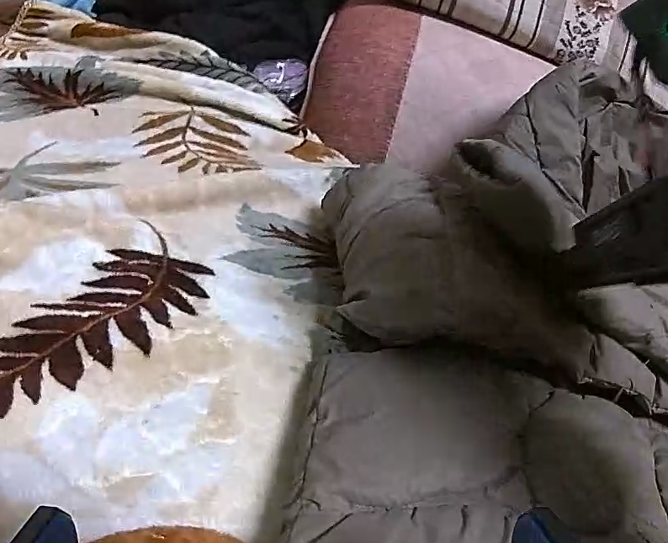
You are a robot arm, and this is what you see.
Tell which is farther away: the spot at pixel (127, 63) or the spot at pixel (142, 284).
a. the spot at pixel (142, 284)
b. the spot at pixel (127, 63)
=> b.
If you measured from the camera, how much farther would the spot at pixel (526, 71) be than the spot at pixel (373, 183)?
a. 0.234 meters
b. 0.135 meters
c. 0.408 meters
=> a.
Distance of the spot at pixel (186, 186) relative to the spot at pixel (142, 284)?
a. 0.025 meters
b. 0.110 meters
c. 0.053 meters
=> b.
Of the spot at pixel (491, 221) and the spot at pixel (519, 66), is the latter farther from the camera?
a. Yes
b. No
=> a.
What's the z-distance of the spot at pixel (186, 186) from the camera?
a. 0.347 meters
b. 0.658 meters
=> a.
